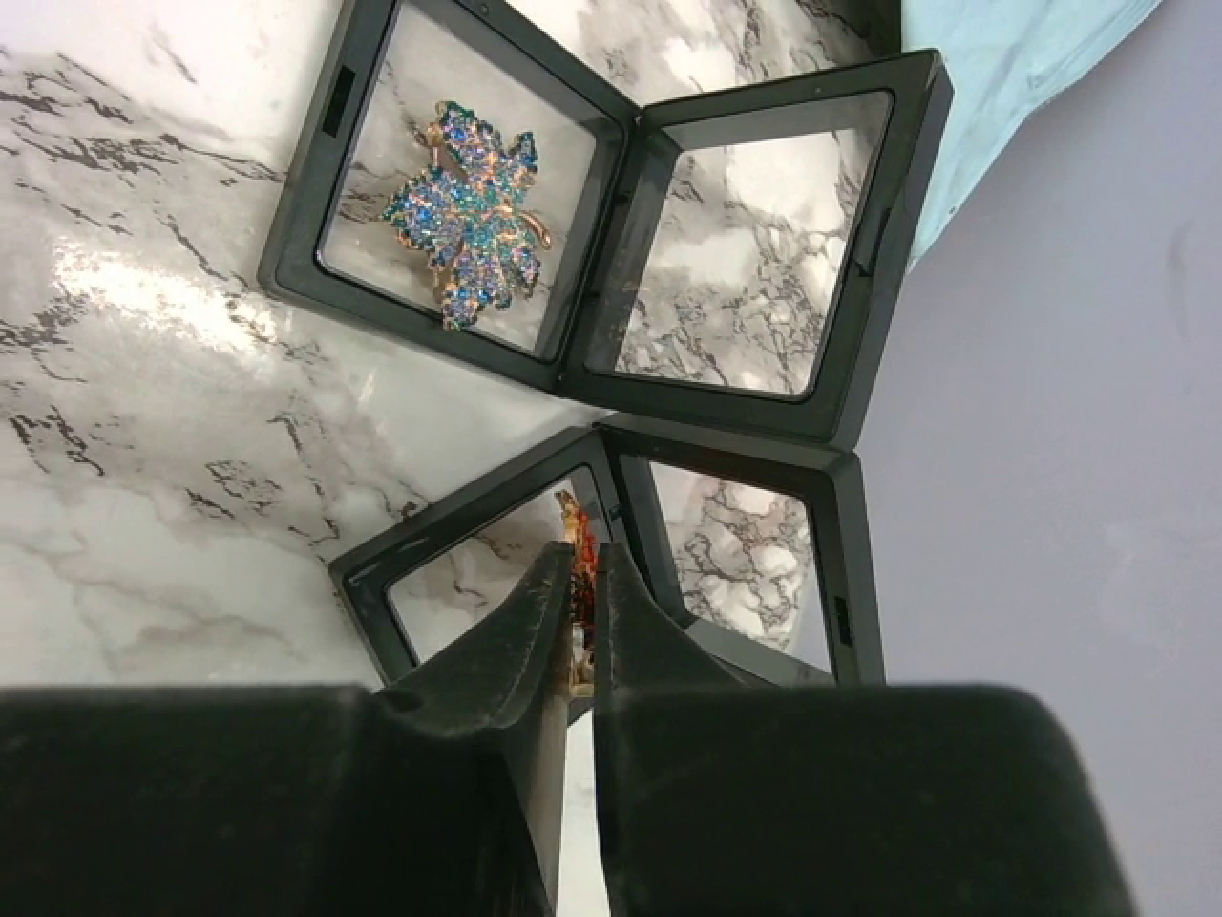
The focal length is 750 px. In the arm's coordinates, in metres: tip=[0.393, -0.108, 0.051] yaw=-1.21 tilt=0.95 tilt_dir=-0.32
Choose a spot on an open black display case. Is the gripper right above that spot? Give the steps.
Open black display case: at (468, 507)
Spot straight below the gripper: (496, 528)
Offset right in the image ≈ -0.007 m
Offset up in the image ≈ 0.006 m
Image right, in the arm's axes = (cos(yaw), sin(yaw)) = (cos(-1.21), sin(-1.21)) = (0.353, -0.936)
Image up, in the arm's axes = (-sin(yaw), cos(yaw)) = (0.936, 0.353)
Move = offset right × image right + offset up × image up = -0.007 × (0.353, -0.936) + 0.006 × (0.936, 0.353) = (0.003, 0.009) m
New position = tip + move = (0.393, -0.108) + (0.003, 0.009) = (0.396, -0.099) m
Distance to move = √(0.003² + 0.009²) = 0.009 m
Lined up (within 0.02 m)? 0.009 < 0.02, so yes
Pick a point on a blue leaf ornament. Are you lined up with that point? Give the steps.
Blue leaf ornament: at (459, 209)
Spot straight below the gripper: (496, 528)
Offset right in the image ≈ -0.014 m
Offset up in the image ≈ 0.067 m
Image right, in the arm's axes = (cos(yaw), sin(yaw)) = (cos(-1.21), sin(-1.21)) = (0.353, -0.936)
Image up, in the arm's axes = (-sin(yaw), cos(yaw)) = (0.936, 0.353)
Move = offset right × image right + offset up × image up = -0.014 × (0.353, -0.936) + 0.067 × (0.936, 0.353) = (0.058, 0.037) m
New position = tip + move = (0.393, -0.108) + (0.058, 0.037) = (0.451, -0.071) m
Distance to move = √(0.058² + 0.037²) = 0.069 m
Lined up (within 0.02 m)? 0.069 ≥ 0.02, so no
